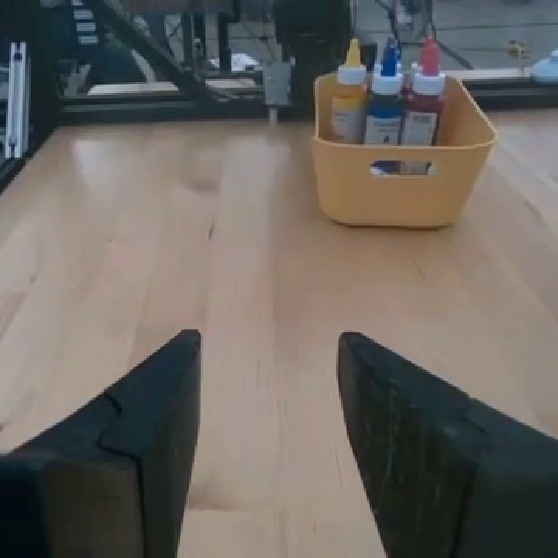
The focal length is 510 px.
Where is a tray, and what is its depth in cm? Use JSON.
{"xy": [389, 194], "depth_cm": 41.0}
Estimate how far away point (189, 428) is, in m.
0.090
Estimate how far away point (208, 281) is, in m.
0.383
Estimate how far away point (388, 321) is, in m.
0.337
